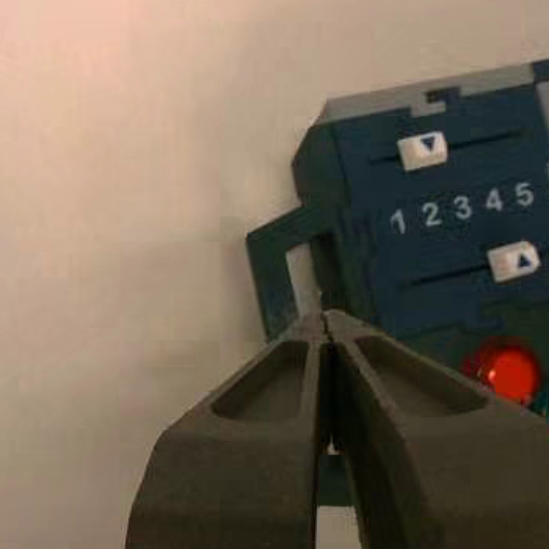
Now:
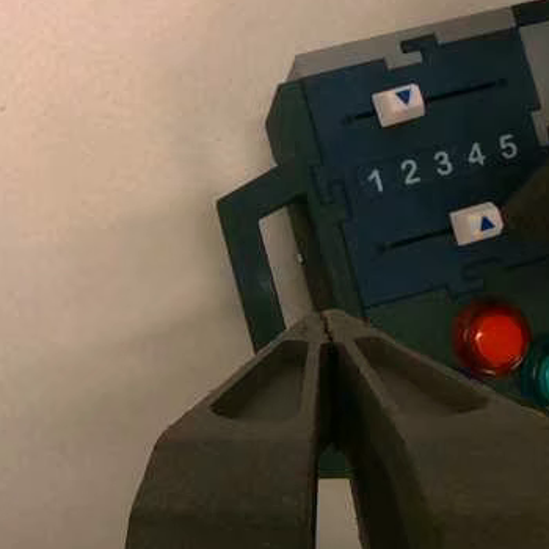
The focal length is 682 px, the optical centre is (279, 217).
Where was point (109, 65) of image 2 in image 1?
[143, 100]
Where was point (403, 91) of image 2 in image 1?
[428, 138]
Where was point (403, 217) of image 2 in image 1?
[423, 257]
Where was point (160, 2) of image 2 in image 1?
[195, 43]
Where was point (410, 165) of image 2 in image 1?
[431, 208]
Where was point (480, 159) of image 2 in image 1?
[498, 205]
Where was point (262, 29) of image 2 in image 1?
[290, 72]
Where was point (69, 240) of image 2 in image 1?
[97, 266]
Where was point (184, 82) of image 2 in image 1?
[214, 120]
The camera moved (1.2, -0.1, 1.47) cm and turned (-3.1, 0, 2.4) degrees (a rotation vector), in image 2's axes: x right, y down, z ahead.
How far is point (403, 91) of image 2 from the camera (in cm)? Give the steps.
Same point in image 1: (428, 138)
Lens distortion: small
Without the rotation = (428, 138) rotated by (3.1, 0, -2.4) degrees = (425, 94)
Parallax in x = 425 - 403 = 22 px
Pixels from centre = 425 - 279 = 146 px
Depth = (focal length * move right - pixels from centre * move ahead) / parallax = (682 * 1.2 - 146 * 1.47) / 22 = (818.4 - 214.62) / 22 = 603.78 / 22 = 27.4 cm
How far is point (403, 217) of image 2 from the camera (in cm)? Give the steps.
Same point in image 1: (423, 257)
Lens distortion: small
Without the rotation = (423, 257) rotated by (3.1, 0, -2.4) degrees = (424, 214)
Parallax in x = 424 - 403 = 21 px
Pixels from centre = 424 - 279 = 145 px
Depth = (focal length * move right - pixels from centre * move ahead) / parallax = (682 * 1.2 - 145 * 1.47) / 21 = (818.4 - 213.15) / 21 = 605.25 / 21 = 28.8 cm
